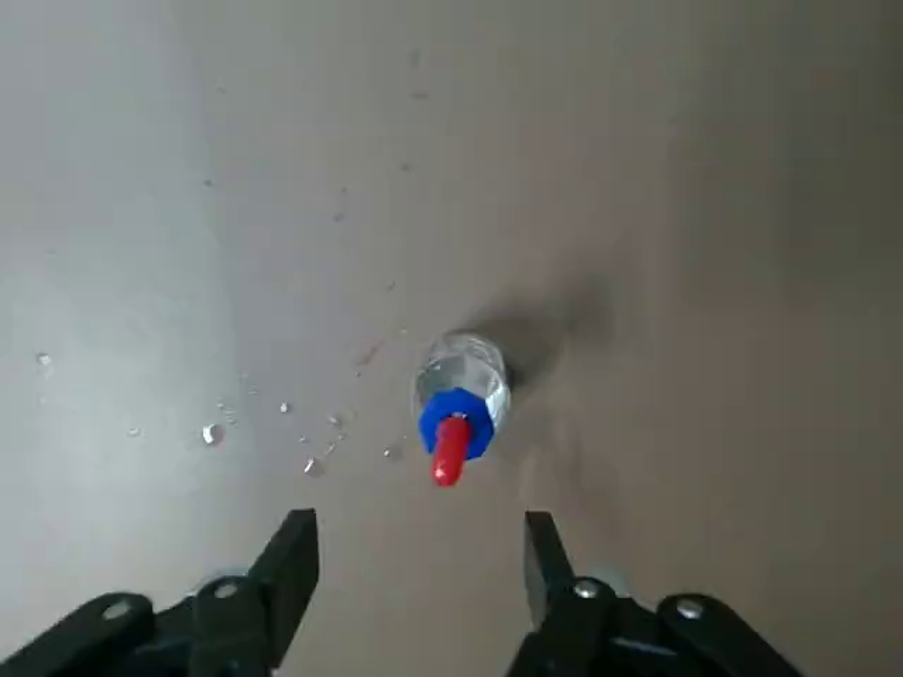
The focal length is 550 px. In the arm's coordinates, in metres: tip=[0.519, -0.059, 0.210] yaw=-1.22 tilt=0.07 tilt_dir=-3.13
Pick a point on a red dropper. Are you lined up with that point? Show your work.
Red dropper: at (453, 436)
Where the gripper would land: (440, 417)
Error right in the picture ≈ 0.006 m
Error up in the picture ≈ -0.006 m
Picture right, in the arm's axes = (cos(yaw), sin(yaw)) = (cos(-1.22), sin(-1.22)) = (0.344, -0.939)
Picture up, in the arm's axes = (-sin(yaw), cos(yaw)) = (0.939, 0.344)
Move = error right × picture right + error up × picture up = 0.006 × (0.344, -0.939) + (-0.006) × (0.939, 0.344) = (-0.004, -0.008) m
Target = tip + move = (0.519, -0.059) + (-0.004, -0.008) = (0.515, -0.067) m
Length of the move = √((-0.004)² + (-0.008)²) = 0.009 m
Lined up (within 0.02 m)? 0.009 < 0.02, so yes
